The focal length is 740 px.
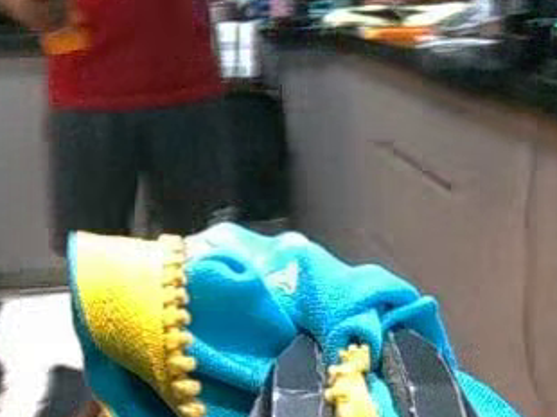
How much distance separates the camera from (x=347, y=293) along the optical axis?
0.347 feet

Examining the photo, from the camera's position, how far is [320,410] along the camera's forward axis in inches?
3.24

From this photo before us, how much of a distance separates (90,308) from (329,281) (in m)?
0.04

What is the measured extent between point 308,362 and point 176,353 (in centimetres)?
1.8

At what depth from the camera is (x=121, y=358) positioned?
10.2cm

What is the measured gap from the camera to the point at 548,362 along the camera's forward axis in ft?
3.36

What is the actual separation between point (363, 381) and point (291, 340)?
0.050 feet

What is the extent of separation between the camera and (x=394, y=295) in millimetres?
107

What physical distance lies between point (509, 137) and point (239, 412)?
107.4 cm

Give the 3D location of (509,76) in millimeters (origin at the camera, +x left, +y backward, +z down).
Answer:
(-336, -1097, -190)

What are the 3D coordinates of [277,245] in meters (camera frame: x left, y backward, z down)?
(0.000, -0.115, 0.006)

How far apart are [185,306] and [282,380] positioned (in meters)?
0.02

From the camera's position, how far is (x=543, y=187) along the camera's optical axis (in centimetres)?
102.2

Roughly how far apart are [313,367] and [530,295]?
3.423 ft

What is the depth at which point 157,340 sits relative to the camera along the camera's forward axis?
0.10 metres

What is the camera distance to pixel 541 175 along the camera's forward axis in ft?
3.37

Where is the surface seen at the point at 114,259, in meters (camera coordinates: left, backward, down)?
(0.024, -0.107, 0.008)

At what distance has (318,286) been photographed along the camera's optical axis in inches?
4.20
